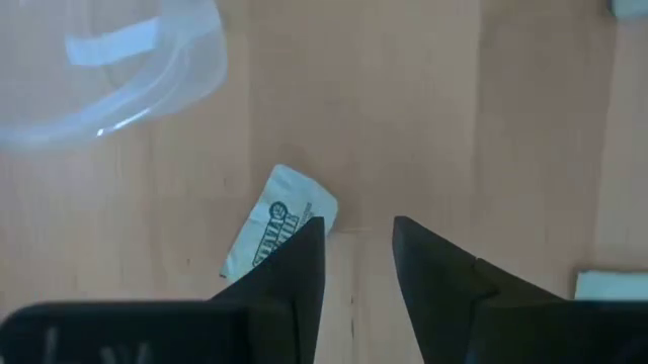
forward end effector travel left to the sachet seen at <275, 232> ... 1.4 inches
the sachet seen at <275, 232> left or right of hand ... left
